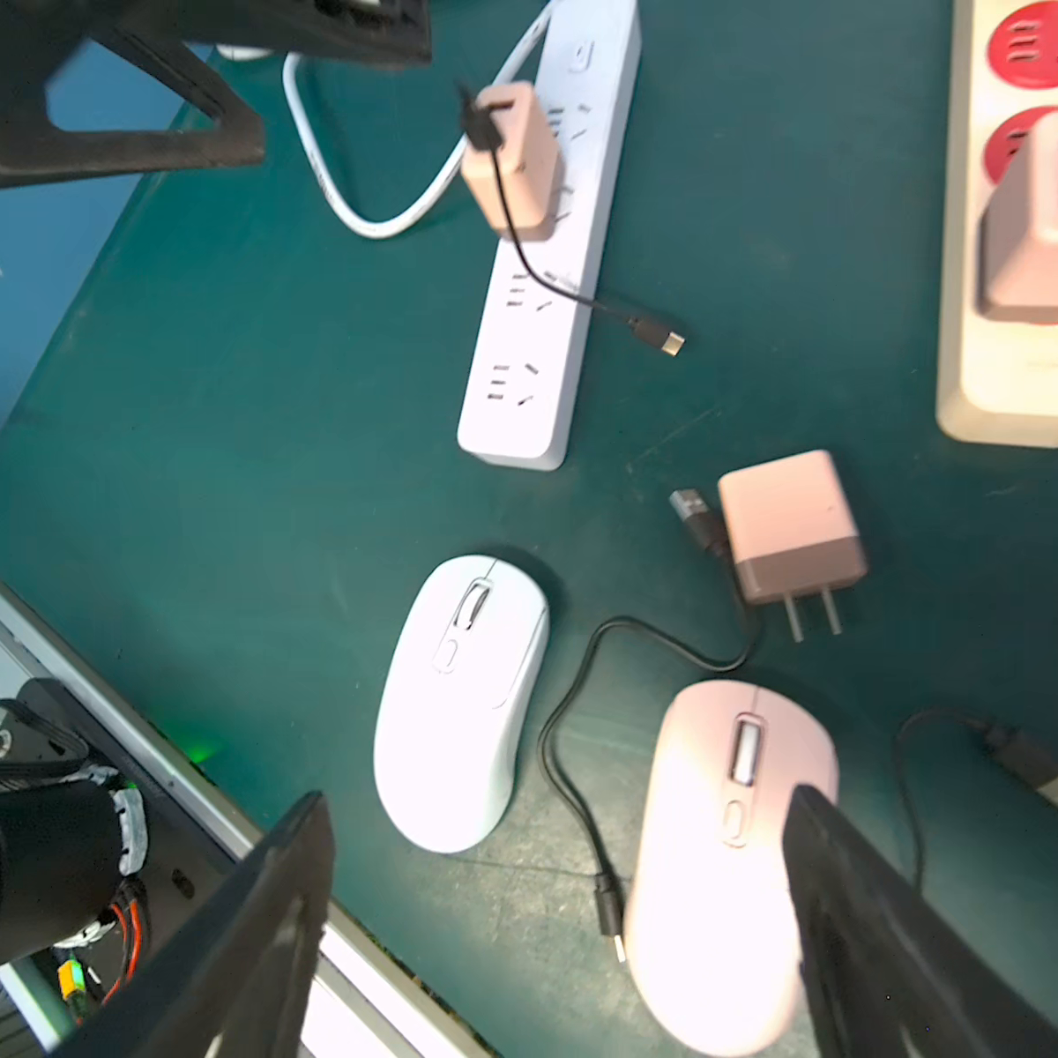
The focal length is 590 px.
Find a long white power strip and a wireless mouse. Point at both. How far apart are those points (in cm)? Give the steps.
Long white power strip: at (524, 376), depth ~ 26.5 cm
Wireless mouse: at (477, 626), depth ~ 23.9 cm
Gap across the image ~ 10.0 cm
Depth gap = 26.5 - 23.9 = 2.6 cm
Total distance = sqrt(gap across the image**2 + depth gap**2) = sqrt(10.0**2 + 2.6**2) = 10.3 cm
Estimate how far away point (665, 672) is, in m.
0.240
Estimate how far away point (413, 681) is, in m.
0.236
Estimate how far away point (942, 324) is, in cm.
23.5
